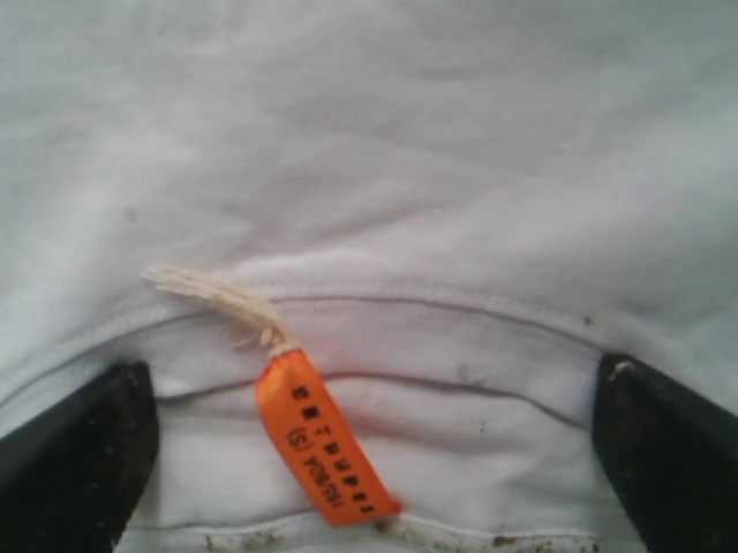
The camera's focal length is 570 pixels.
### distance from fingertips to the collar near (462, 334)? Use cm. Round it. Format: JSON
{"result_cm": 2}

